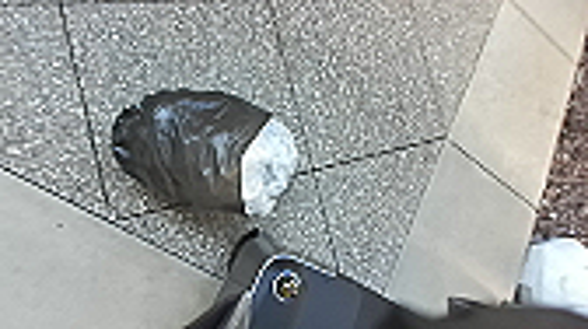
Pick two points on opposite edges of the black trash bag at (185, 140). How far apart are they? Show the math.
Actual span ~ 25.3 cm
Edge pixels: (170, 200), (199, 91)
Span in pixels = sqrt((199 - 170)**2 + (200 - 91)**2) = 113 px
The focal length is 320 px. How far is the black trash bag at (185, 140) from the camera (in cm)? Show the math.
Distance = focal length * actual span / span in pixels = 320 * 25.3 / 113 = 71.6 cm
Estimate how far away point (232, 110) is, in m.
0.717
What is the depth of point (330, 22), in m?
1.170
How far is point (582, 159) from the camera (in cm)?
172.3
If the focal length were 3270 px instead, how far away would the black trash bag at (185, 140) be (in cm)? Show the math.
Distance = focal length * actual span / span in pixels = 3270 * 25.3 / 113 = 732.1 cm
